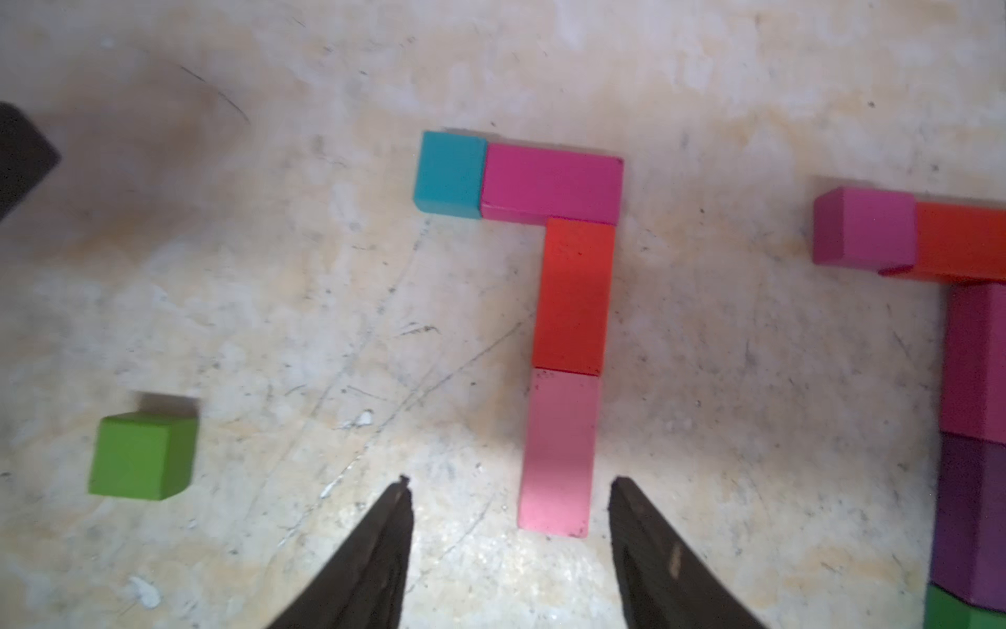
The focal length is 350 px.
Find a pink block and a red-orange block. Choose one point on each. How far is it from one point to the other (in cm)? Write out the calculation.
Pink block: at (553, 507), depth: about 14.2 cm
Red-orange block: at (571, 326), depth: about 14.8 cm
Difference across the image: about 6.8 cm
Depth difference = 14.8 - 14.2 = 0.6 cm
Distance = sqrt(difference across the image^2 + depth difference^2) = sqrt(6.8^2 + 0.6^2) = 6.8 cm
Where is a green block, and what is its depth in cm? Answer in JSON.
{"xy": [144, 451], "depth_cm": 14.6}
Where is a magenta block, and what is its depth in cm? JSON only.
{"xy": [864, 221], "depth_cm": 14.8}
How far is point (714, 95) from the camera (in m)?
0.170
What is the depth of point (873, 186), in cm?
16.5
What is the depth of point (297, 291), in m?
0.166
